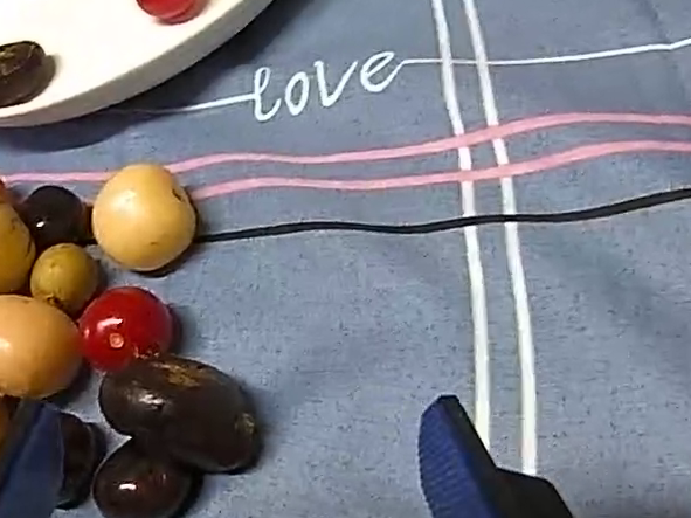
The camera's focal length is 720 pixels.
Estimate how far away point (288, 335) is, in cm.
23.1
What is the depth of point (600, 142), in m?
0.22
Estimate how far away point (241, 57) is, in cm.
31.8
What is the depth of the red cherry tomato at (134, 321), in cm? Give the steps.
Real size ≈ 3.0 cm
Opposite edges: (82, 341), (167, 309)
Size in the image = √((167 − 82)² + (341 − 309)²) = 91 px
Distance = focal length × real size / size in the image = 720 × 3.0 / 91 = 23.7 cm
